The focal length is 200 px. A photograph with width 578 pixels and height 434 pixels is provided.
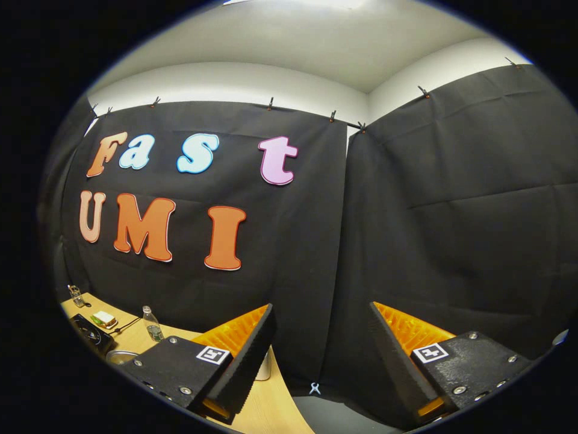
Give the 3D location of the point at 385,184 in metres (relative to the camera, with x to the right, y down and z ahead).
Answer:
(0.433, -0.171, 0.783)

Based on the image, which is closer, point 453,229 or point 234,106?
point 453,229

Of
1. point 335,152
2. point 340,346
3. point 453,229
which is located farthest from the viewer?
point 335,152

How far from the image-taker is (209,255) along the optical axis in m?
0.804

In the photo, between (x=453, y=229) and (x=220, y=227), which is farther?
(x=220, y=227)

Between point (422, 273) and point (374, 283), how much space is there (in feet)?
0.755

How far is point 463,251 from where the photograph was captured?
0.370 meters

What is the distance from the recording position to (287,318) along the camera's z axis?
81.8 centimetres

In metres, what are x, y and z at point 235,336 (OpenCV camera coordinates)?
(-0.038, 0.083, 0.095)

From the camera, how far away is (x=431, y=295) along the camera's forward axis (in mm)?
429

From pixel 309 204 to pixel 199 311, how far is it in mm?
817

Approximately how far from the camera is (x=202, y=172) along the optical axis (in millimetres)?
820

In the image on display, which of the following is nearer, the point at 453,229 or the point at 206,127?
the point at 453,229

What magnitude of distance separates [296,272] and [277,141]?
75.0 centimetres

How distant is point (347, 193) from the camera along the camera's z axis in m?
0.994

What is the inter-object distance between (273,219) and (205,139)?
0.592 m

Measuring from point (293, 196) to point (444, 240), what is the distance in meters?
0.687

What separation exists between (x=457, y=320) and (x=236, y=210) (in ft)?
3.154

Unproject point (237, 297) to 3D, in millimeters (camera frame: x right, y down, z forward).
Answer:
(-255, 419, 809)

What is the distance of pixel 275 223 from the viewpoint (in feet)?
2.962

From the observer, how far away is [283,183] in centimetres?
91.0

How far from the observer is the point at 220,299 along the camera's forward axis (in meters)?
0.789

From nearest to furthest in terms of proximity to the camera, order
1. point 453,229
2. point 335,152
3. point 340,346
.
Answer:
point 453,229, point 340,346, point 335,152
